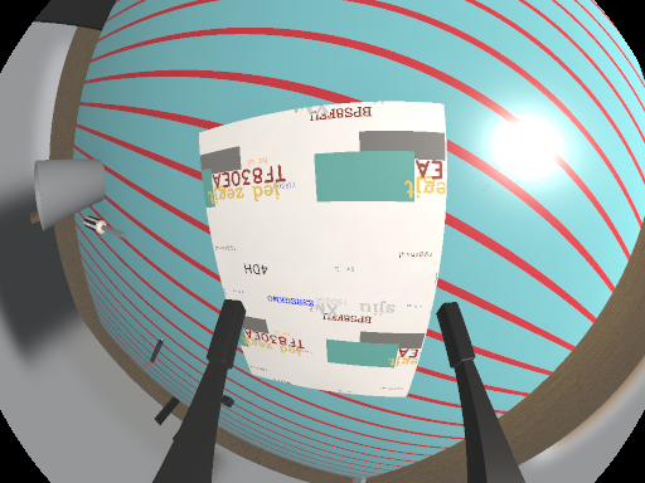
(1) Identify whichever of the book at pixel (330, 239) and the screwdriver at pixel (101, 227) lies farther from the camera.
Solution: screwdriver
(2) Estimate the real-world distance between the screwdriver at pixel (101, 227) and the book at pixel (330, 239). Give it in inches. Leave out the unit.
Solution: 10.3
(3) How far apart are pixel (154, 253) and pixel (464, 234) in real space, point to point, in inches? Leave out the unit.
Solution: 9.2
